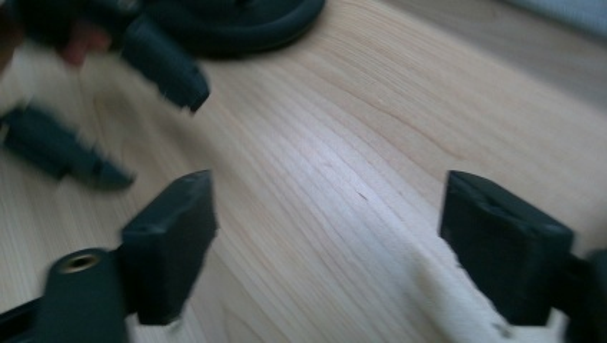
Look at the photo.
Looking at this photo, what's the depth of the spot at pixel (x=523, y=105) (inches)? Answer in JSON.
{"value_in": 6.1}

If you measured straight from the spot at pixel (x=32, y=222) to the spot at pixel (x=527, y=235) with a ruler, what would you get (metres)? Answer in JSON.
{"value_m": 0.233}

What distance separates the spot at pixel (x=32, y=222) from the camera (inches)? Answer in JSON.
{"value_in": 7.0}

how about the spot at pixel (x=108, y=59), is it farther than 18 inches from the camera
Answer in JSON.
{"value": false}

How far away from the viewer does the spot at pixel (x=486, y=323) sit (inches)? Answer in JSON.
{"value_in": 4.5}

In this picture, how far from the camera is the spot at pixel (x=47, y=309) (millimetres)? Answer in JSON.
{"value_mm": 50}

